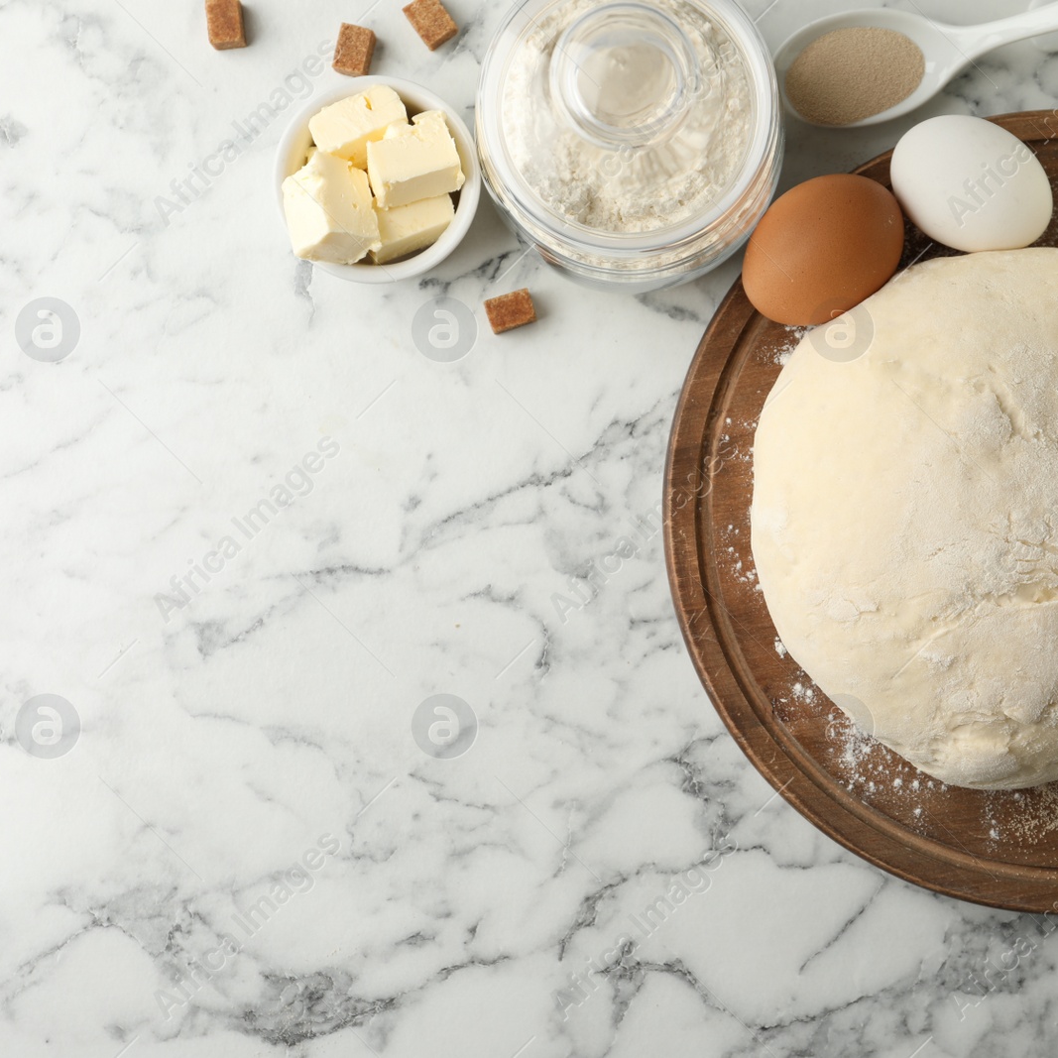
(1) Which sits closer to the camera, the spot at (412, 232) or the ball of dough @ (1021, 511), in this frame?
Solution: Looks like the ball of dough @ (1021, 511).
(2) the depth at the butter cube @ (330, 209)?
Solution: Estimated at 424 millimetres.
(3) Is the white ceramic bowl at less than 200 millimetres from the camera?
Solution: Nope.
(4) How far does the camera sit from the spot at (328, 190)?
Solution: Estimated at 425 millimetres.
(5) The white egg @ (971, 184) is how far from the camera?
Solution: Somewhere near 403 millimetres.
